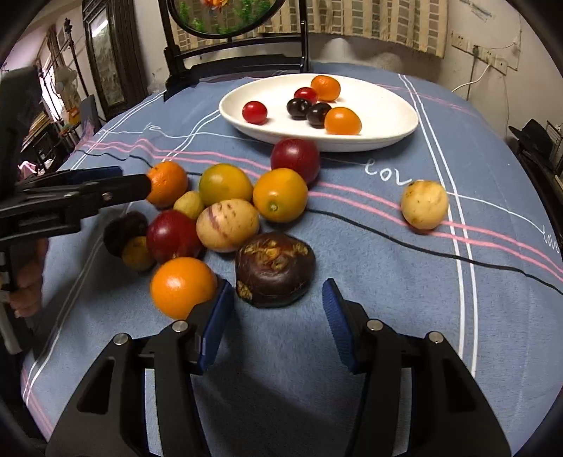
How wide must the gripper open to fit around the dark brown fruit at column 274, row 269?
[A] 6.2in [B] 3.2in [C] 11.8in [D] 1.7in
[D]
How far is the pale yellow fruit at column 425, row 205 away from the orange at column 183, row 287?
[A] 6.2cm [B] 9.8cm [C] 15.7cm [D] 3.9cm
[C]
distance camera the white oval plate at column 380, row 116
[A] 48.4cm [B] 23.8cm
[B]
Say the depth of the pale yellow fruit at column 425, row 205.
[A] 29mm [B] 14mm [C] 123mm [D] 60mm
[C]
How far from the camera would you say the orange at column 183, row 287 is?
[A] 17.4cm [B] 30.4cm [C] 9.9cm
[C]
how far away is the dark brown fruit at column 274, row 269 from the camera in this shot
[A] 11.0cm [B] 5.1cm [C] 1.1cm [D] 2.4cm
[A]
